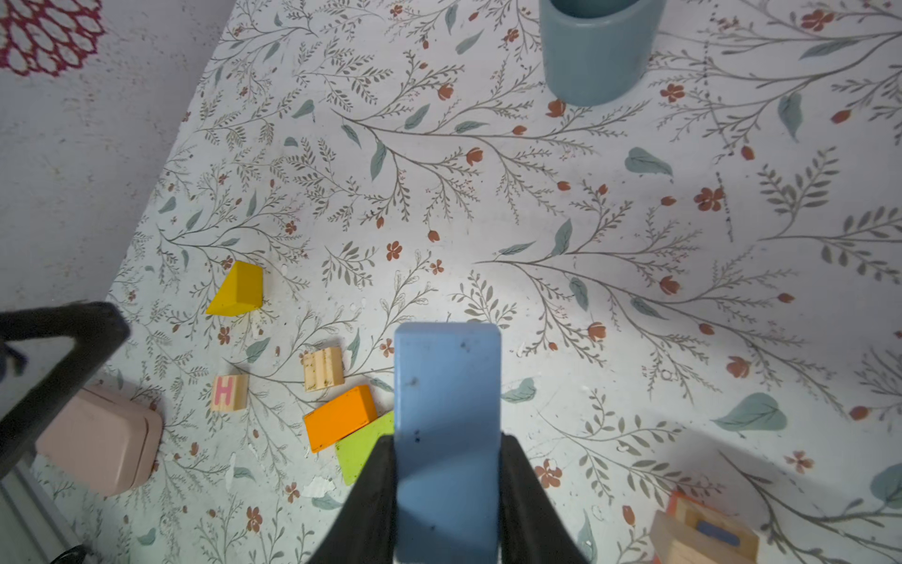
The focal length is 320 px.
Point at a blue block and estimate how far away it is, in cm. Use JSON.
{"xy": [446, 355], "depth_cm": 8.2}
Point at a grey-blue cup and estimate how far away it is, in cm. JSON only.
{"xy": [596, 34], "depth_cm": 18.7}
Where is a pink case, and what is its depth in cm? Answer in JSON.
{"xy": [101, 437], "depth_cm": 31.6}
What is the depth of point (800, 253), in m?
0.188
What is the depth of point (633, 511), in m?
0.189
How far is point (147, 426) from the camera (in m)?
0.317
